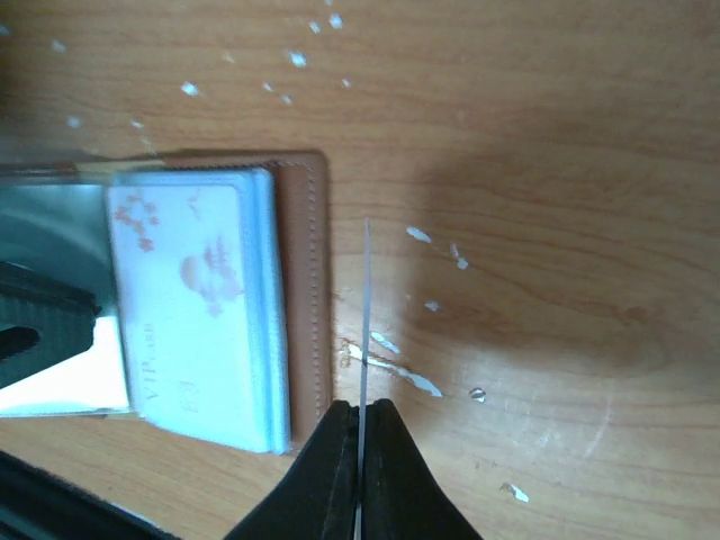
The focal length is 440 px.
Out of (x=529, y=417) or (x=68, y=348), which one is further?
(x=68, y=348)

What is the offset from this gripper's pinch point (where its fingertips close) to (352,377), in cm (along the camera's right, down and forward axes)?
(-0.4, 0.3, 4.8)

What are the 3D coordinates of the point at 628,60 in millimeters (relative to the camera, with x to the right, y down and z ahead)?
(62, -48, 100)

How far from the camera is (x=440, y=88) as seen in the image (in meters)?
0.12

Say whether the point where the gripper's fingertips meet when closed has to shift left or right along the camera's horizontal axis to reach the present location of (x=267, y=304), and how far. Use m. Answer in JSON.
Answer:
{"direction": "left", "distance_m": 0.031}

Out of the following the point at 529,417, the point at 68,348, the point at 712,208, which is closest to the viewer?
the point at 712,208

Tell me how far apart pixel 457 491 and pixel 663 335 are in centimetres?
7.6

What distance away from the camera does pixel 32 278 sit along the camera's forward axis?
0.15 m

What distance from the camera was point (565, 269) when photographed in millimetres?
114

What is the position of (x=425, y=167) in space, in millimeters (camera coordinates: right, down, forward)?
(18, -28, 122)

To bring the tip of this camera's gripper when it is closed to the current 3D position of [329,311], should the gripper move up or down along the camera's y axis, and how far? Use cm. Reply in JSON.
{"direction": "up", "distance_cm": 1.9}

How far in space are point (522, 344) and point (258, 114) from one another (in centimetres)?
10.5

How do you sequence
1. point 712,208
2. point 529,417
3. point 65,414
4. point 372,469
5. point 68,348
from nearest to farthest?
point 372,469, point 712,208, point 529,417, point 68,348, point 65,414

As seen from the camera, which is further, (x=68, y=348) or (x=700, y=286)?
(x=68, y=348)

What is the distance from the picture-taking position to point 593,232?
110 millimetres

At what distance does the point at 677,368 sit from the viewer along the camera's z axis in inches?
4.29

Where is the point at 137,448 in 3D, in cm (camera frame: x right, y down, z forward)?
(-9.7, 7.9, 19.1)

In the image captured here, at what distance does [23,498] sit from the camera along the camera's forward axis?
0.24m

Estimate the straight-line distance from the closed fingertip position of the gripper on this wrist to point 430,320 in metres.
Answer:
0.04

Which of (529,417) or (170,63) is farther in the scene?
(170,63)

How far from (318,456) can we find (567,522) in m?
0.10

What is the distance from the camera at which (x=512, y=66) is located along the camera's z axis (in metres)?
0.11

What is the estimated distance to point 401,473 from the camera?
61 millimetres

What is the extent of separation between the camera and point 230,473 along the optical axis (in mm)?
173

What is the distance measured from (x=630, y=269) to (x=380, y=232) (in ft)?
0.22

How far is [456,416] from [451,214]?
0.06m

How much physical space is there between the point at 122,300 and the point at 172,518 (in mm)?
104
